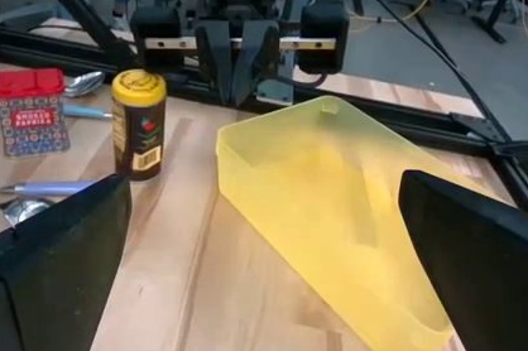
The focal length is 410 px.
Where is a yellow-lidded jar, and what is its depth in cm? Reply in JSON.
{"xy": [139, 87], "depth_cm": 37.2}
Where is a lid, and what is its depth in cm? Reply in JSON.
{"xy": [34, 82], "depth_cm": 40.6}
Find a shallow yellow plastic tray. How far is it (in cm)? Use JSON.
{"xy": [312, 160], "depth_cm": 50.0}
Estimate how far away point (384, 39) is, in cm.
351.8
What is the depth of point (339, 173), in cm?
48.8
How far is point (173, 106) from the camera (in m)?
0.555
